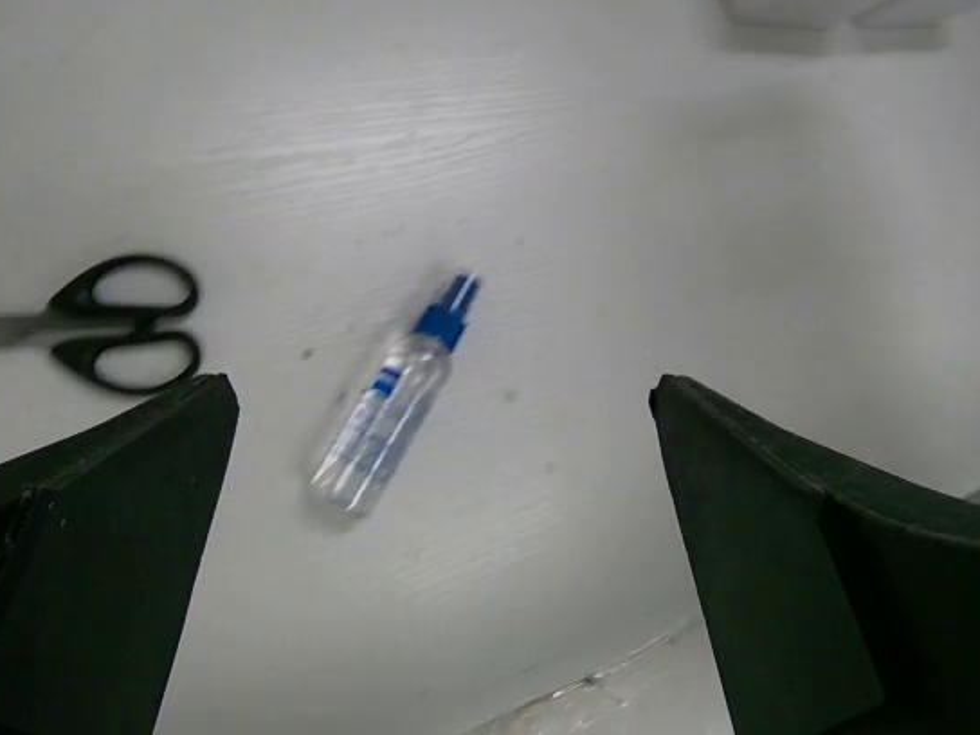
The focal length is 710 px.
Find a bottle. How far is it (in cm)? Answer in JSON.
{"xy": [355, 469], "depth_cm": 33.6}
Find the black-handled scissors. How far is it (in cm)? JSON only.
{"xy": [76, 310], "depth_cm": 30.5}
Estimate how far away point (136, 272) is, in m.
0.32
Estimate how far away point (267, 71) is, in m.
0.35
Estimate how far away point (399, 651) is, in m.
0.35
